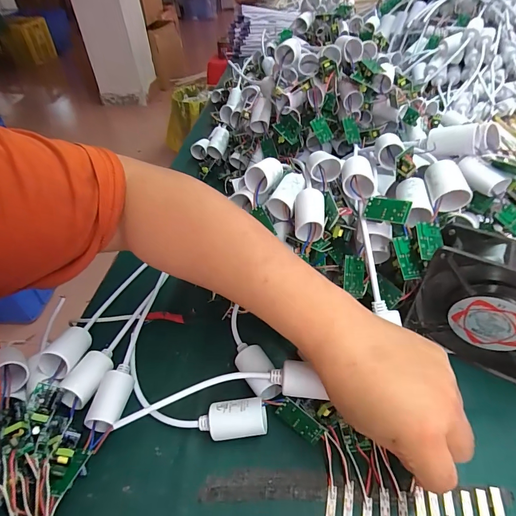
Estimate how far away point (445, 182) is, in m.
0.294
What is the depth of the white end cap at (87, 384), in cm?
30.4
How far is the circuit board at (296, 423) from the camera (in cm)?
27.7
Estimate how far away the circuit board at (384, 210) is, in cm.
29.7
